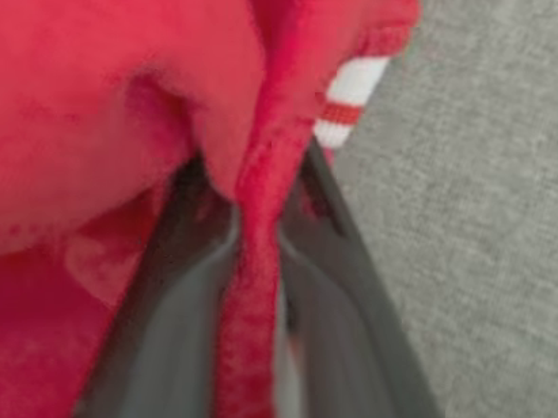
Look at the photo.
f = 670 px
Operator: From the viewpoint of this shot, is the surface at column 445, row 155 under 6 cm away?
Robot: No
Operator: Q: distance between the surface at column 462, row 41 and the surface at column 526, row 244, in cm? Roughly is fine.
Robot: About 4 cm
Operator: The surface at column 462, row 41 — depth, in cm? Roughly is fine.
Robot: About 12 cm
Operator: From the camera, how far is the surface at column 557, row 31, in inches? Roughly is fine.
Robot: About 5 in
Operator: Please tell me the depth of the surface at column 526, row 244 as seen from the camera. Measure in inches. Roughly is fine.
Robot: About 4 in
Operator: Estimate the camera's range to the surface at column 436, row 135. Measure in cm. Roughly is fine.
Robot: About 12 cm
